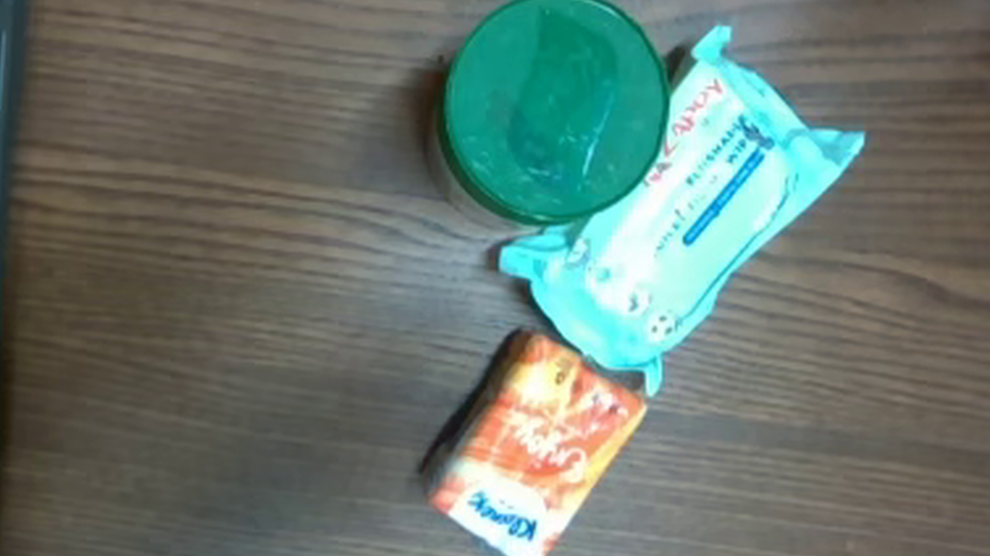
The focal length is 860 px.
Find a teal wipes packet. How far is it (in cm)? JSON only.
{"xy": [628, 268], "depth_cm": 30.6}
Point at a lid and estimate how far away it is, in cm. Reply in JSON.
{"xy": [555, 116], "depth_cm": 24.1}
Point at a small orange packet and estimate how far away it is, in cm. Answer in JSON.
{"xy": [555, 418], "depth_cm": 30.9}
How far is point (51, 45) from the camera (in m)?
0.32
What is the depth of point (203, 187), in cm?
32.3
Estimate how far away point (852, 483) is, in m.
0.35
